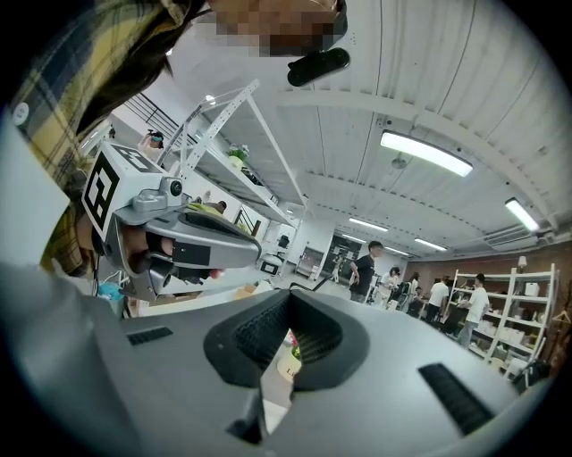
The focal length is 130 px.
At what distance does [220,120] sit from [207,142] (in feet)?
0.47

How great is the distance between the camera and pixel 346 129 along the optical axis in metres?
1.63

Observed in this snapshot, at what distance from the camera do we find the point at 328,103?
1.20 metres

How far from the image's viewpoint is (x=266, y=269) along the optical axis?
186.9 centimetres

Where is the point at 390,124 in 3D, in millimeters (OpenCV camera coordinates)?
(1285, -1294, 1211)

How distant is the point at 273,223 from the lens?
8.307ft

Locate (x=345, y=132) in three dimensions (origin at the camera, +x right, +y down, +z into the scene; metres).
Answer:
(0.857, -1.414, 1.689)

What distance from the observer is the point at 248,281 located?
4.409ft

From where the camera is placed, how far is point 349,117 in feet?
4.65

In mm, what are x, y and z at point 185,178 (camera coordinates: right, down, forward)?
(-483, -231, 527)

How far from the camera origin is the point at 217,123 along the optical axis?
0.56 meters

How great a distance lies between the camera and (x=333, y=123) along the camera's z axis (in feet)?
5.32

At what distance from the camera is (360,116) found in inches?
52.24
